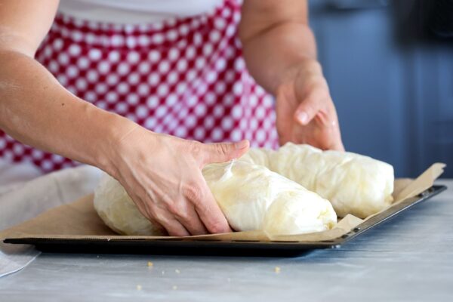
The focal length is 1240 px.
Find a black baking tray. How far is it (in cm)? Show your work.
Location: (218, 246)
Endpoints: (4, 240), (445, 189)
Size in pixels = √((445 − 4)² + (240 − 189)²) = 444 px
Actual size ≈ 45.0 cm
Distance from the camera = focal length × actual size / size in pixels = 1240 × 45.0 / 444 = 125.7 cm
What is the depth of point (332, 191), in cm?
146.1
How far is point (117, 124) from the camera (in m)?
1.275
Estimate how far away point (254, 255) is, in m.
1.252
